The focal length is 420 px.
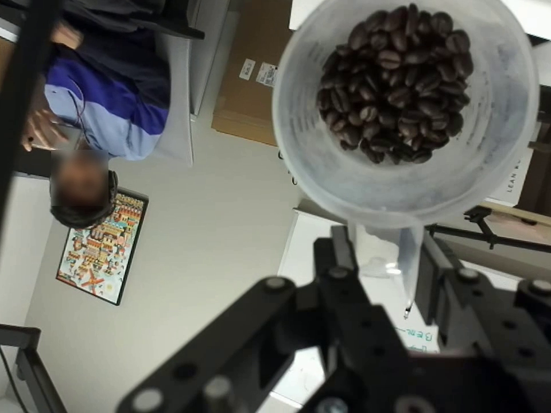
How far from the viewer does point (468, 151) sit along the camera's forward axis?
0.15 meters

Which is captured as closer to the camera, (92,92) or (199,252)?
(92,92)

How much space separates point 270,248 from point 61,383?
1.84 metres

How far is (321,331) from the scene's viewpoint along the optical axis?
12.3cm

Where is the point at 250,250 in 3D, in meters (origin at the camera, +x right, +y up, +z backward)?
(-0.140, -0.249, -2.401)

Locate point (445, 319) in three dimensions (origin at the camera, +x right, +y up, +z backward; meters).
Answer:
(0.050, -0.033, -0.121)

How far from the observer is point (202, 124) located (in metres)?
2.46

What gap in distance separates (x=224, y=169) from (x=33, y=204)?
4.412 feet

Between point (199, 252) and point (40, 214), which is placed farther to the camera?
point (40, 214)

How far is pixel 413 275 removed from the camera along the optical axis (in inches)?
5.82

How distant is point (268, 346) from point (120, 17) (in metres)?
1.25

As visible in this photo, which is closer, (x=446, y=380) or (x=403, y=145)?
(x=446, y=380)

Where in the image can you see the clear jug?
[298, 138]

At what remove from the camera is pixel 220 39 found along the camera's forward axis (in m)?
2.06

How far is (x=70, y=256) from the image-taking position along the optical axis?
2.90 metres

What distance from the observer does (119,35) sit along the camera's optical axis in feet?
4.13

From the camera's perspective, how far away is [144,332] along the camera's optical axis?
268.1cm

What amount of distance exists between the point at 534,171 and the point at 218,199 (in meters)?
1.60
